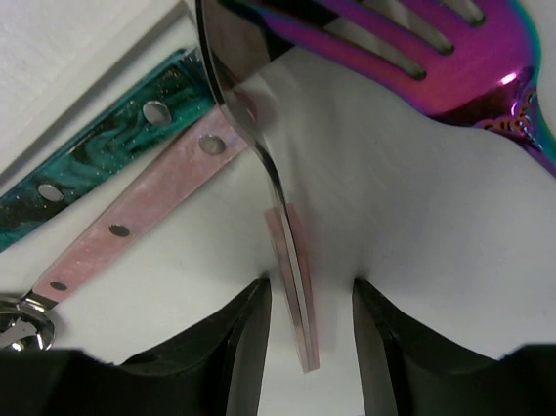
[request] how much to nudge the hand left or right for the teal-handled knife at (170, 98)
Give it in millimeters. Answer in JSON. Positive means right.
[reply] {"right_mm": -31}
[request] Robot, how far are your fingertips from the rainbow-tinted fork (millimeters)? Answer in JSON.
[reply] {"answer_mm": 93}
